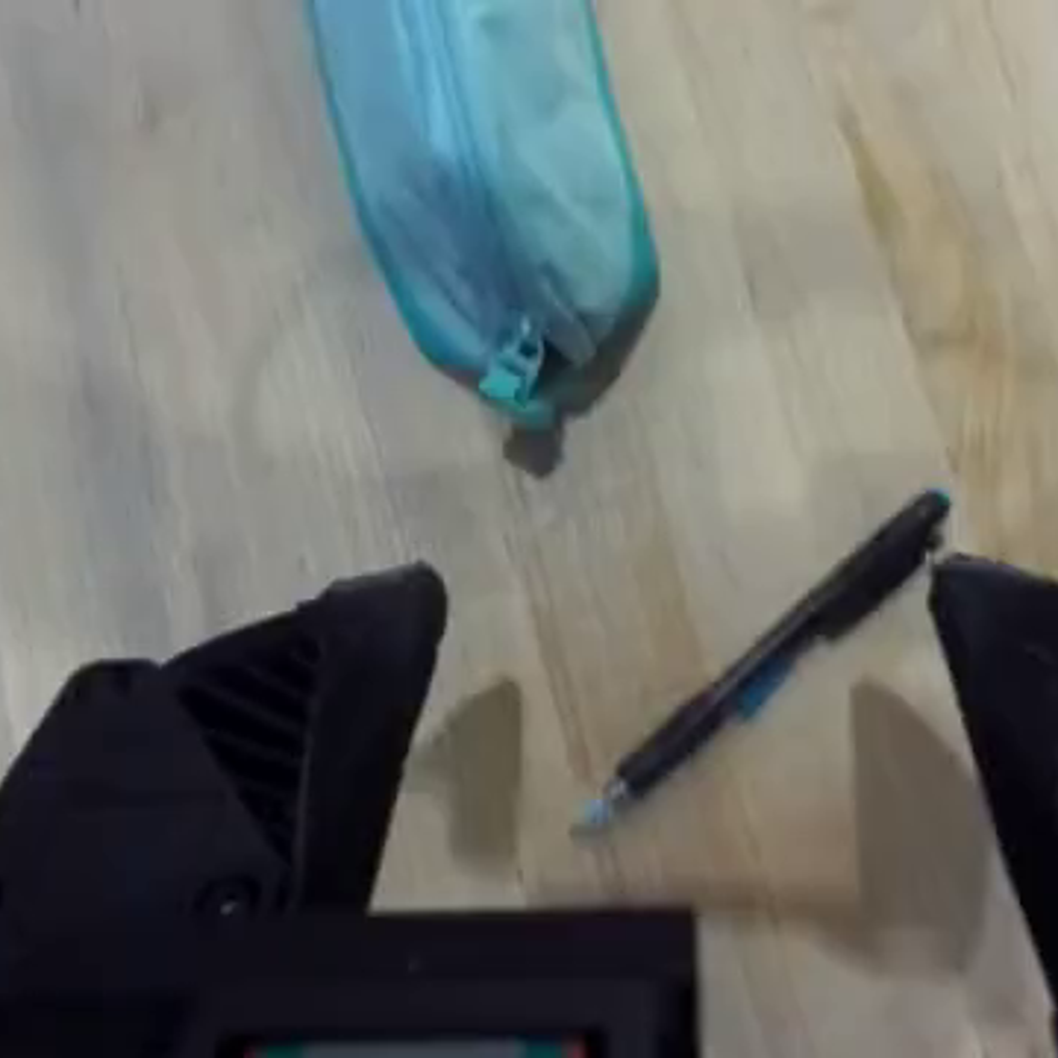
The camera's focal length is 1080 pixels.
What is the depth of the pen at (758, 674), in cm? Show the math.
Actual size ≈ 14.4 cm
Edge pixels: (584, 830), (948, 505)
Size in pixels = sqrt((948 - 584)^2 + (830 - 505)^2) = 488 px
Depth = focal length * actual size / size in pixels = 1080 * 14.4 / 488 = 31.9 cm
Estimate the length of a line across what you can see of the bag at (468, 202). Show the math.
Actual size ≈ 7.8 cm
Edge pixels: (364, 230), (631, 159)
Size in pixels = sqrt((631 - 364)^2 + (230 - 159)^2) = 276 px
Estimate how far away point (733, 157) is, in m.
0.348
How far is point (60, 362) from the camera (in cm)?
31.6
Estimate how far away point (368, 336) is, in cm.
32.6
